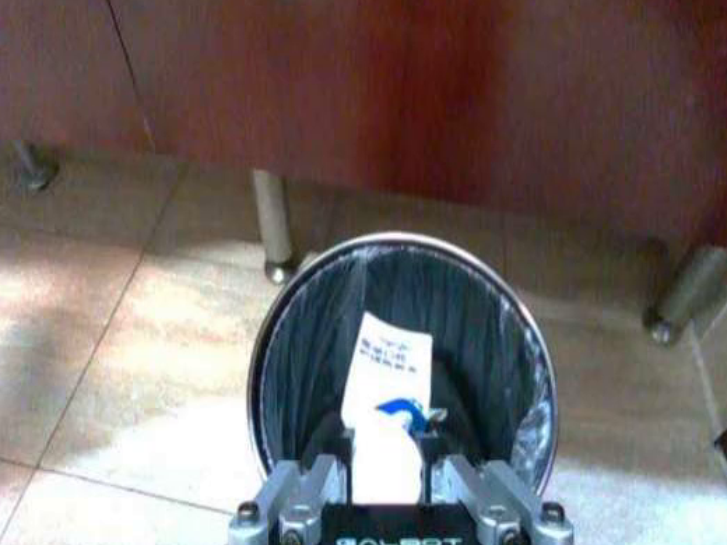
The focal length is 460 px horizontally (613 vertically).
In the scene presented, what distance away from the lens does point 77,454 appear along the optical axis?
1.833ft

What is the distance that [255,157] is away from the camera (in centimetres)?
50.8

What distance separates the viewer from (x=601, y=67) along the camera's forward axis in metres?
0.411

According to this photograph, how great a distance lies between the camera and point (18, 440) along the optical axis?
568mm

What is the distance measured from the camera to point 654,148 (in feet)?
1.467

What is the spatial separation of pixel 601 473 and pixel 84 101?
26.65 inches

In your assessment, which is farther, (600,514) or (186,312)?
(186,312)

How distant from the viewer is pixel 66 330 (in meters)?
0.657

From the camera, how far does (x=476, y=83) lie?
0.433 m

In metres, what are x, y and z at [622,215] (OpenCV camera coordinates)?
(0.280, -0.046, 0.495)

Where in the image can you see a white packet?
(385,387)

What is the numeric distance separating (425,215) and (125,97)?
1.584 feet

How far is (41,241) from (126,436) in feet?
1.152

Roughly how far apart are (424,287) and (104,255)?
575 millimetres

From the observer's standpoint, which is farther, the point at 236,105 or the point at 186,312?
the point at 186,312

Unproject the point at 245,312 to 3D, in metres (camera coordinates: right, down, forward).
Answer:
(-0.178, 0.045, 0.682)

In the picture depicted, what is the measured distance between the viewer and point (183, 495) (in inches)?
21.09

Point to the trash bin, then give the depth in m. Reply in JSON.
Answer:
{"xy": [497, 338], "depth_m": 0.381}
